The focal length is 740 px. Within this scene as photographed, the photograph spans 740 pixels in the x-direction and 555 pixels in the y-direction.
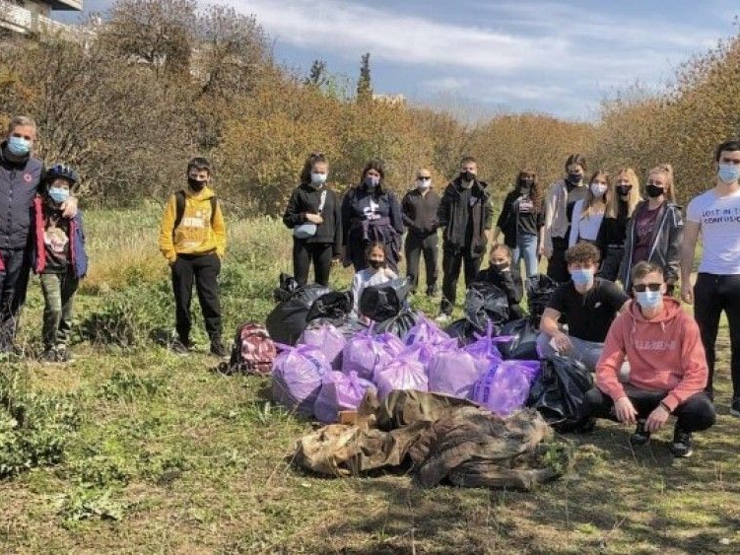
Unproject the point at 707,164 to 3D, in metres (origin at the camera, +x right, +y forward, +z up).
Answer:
(7.81, 16.85, 2.62)

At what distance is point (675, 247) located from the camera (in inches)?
216

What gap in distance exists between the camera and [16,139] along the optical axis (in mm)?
5431

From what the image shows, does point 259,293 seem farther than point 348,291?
Yes

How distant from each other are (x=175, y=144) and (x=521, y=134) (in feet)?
56.6

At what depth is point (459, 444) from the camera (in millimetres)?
3910

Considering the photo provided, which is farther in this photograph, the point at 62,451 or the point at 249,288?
the point at 249,288

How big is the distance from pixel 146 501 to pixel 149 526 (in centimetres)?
24

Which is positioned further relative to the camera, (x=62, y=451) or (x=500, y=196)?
(x=500, y=196)

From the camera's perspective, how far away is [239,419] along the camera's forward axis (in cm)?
481

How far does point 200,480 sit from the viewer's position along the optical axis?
12.8 ft

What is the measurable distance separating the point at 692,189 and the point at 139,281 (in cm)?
1417

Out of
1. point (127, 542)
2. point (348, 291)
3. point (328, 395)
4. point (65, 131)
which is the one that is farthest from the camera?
point (65, 131)

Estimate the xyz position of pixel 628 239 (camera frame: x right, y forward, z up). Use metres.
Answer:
(2.01, 5.71, 0.30)

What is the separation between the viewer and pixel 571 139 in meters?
36.2

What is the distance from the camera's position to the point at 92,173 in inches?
854

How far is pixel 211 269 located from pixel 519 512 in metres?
3.69

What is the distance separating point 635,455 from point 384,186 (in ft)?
15.3

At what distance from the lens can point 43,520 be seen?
3381 millimetres

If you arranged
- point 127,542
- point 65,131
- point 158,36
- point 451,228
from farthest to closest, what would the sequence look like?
point 158,36, point 65,131, point 451,228, point 127,542

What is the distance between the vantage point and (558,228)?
785 centimetres

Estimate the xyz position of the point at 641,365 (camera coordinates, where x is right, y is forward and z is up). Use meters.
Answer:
(1.65, 4.45, -0.53)

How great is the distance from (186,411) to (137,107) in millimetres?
19153
